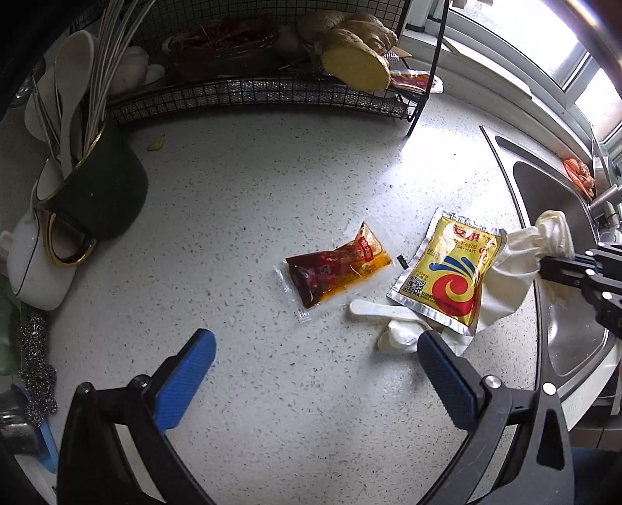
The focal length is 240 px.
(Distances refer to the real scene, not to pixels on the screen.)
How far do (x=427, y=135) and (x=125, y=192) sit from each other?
1.228ft

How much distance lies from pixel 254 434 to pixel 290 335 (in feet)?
0.315

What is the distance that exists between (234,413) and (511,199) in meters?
0.430

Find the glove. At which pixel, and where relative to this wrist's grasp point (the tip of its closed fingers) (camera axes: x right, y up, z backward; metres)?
(509, 272), offset (0.193, 0.023, -0.045)

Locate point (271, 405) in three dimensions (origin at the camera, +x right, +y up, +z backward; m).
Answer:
(-0.034, -0.120, -0.169)

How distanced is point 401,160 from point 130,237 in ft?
1.057

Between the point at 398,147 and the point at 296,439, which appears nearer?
the point at 296,439

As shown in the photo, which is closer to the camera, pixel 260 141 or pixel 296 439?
pixel 296 439

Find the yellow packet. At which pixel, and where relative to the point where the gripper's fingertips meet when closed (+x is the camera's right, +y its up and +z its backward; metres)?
[451, 272], offset (0.130, 0.023, -0.067)

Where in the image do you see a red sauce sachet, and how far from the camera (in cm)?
(334,272), 20.0 cm

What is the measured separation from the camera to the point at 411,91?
0.662ft

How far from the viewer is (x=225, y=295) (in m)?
0.195

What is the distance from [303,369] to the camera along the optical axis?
0.181 m

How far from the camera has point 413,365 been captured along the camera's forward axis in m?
0.186

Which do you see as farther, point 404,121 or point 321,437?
point 404,121

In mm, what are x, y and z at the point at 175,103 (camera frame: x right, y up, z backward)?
(-177, 201, -219)

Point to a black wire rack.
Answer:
(253, 93)

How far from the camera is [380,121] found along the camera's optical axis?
10.75 inches

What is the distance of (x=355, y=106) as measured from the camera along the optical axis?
0.789ft

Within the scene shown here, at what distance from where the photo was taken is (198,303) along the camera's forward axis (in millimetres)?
191

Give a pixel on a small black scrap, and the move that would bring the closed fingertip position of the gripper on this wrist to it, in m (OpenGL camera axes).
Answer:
(402, 261), offset (0.085, 0.033, -0.084)

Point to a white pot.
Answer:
(35, 272)

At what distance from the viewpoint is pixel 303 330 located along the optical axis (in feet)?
0.626
